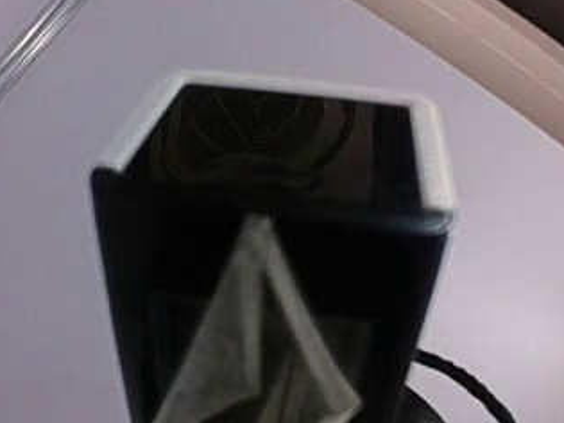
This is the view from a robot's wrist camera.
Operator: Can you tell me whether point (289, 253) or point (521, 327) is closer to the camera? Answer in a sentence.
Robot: For point (289, 253) versus point (521, 327), closer to the camera is point (289, 253).
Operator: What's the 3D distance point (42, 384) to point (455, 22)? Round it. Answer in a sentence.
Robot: distance from point (42, 384) to point (455, 22) is roughly 217 cm
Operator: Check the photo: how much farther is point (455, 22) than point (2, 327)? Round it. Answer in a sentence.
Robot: Measured from the camera, point (455, 22) sits behind point (2, 327) by 163 cm.
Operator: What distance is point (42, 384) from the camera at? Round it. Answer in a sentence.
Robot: From the viewpoint of this photo, point (42, 384) is 71 cm away.
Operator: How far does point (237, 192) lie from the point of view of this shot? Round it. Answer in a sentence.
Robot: Seen from the camera, point (237, 192) lies at a depth of 5 cm.
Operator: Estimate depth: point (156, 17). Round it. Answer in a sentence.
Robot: The camera sees point (156, 17) at a depth of 82 cm.
